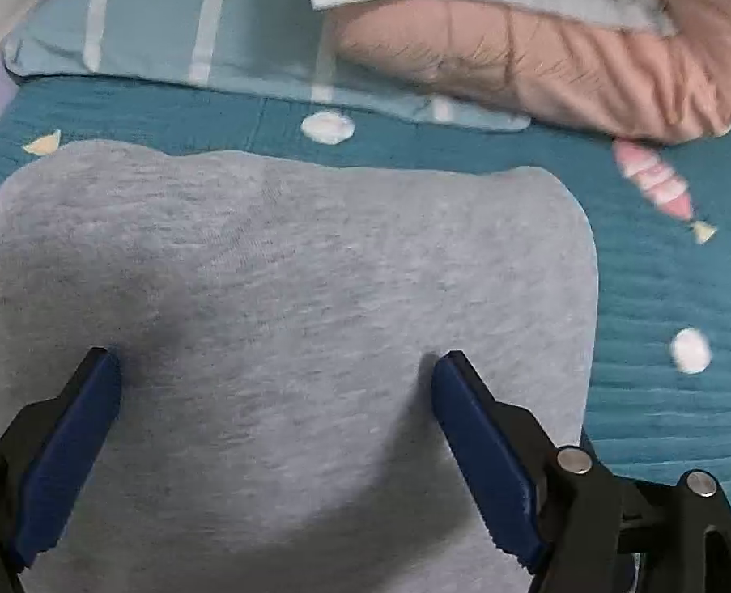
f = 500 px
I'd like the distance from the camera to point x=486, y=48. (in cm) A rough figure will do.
~34 cm
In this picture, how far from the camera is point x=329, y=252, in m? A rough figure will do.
~0.12 m
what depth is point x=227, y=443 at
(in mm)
~117 mm
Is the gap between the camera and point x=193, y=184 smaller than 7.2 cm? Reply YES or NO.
NO
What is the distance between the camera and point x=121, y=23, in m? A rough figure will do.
~0.33 m
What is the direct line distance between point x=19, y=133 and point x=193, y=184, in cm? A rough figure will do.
~34 cm
